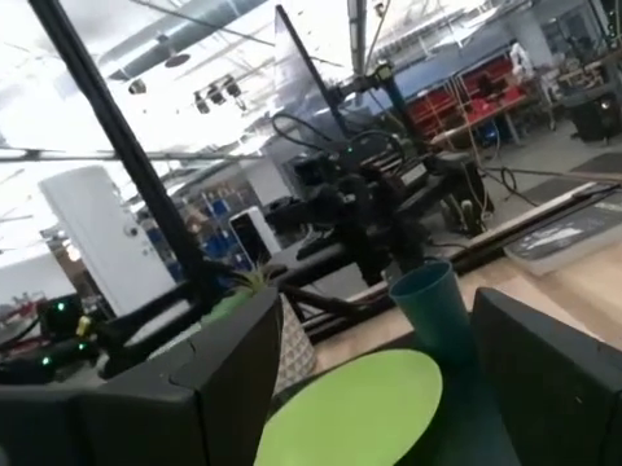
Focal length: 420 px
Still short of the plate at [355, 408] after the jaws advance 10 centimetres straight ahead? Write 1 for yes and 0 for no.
1

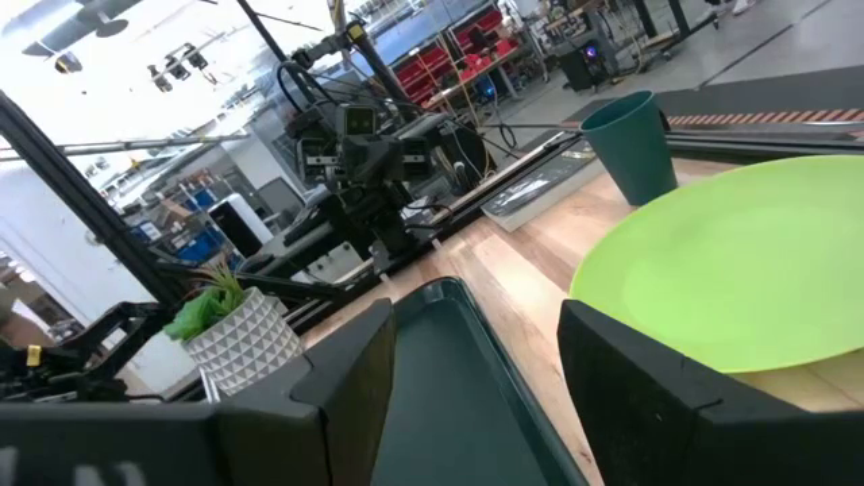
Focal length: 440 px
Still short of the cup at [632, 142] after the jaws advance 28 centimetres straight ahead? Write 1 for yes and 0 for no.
1

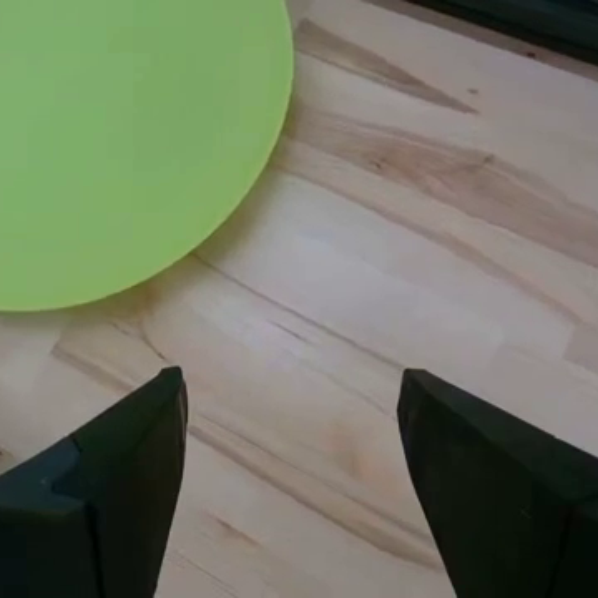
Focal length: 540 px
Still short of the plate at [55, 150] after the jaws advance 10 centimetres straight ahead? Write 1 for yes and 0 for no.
1

